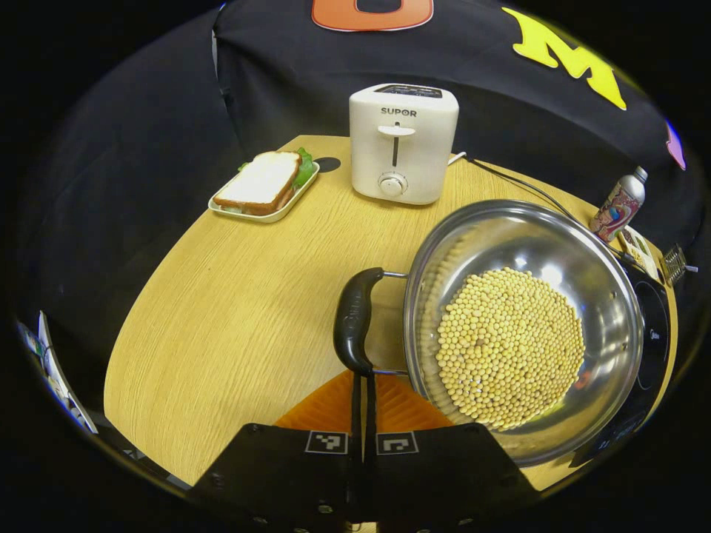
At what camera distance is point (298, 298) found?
219 mm

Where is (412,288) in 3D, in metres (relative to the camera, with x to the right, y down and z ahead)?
(0.036, 0.016, 0.146)

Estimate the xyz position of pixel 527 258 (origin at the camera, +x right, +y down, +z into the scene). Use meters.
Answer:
(0.188, -0.011, 0.210)

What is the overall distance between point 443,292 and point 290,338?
0.144m

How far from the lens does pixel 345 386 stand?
0.376ft

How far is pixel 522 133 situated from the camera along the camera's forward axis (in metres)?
0.349

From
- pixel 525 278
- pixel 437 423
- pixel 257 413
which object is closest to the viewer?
pixel 437 423

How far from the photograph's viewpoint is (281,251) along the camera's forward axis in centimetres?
25.4

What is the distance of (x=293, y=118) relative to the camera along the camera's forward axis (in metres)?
0.453

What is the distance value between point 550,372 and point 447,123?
297 millimetres

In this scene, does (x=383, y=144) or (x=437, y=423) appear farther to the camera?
(x=383, y=144)

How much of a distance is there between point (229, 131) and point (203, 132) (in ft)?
0.239

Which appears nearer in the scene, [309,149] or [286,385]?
[286,385]

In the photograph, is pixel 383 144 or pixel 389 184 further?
pixel 389 184

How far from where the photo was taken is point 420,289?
152mm

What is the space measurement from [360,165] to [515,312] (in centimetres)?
24.8

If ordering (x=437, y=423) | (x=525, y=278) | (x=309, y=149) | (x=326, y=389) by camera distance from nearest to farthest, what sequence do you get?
(x=437, y=423) < (x=326, y=389) < (x=525, y=278) < (x=309, y=149)

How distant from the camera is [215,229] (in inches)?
11.17

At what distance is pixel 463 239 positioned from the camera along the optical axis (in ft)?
0.646

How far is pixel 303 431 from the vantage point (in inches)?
2.61

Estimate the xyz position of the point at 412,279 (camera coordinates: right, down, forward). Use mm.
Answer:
(37, 10, 150)

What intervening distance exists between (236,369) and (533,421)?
0.276m

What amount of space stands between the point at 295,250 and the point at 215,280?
0.102m
